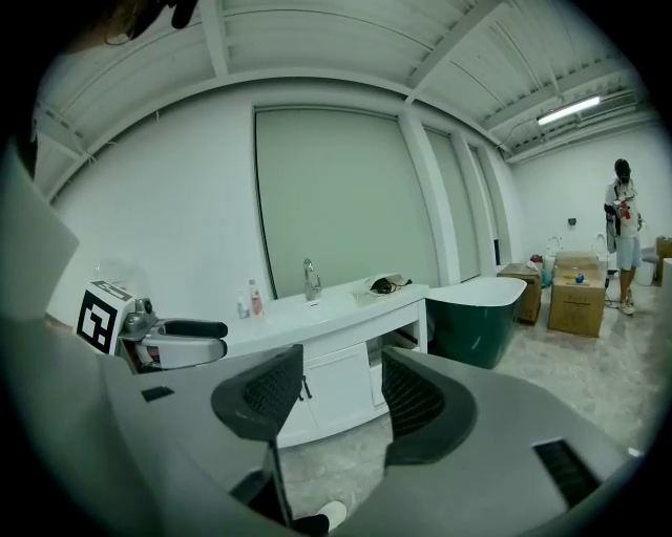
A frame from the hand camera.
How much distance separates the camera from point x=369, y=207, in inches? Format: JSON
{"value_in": 50.9}

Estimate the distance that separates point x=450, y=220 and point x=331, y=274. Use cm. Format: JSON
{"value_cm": 131.9}

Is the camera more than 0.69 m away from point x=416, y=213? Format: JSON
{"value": true}

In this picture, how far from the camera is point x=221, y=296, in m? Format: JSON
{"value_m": 0.836}

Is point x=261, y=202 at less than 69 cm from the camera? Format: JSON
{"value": false}

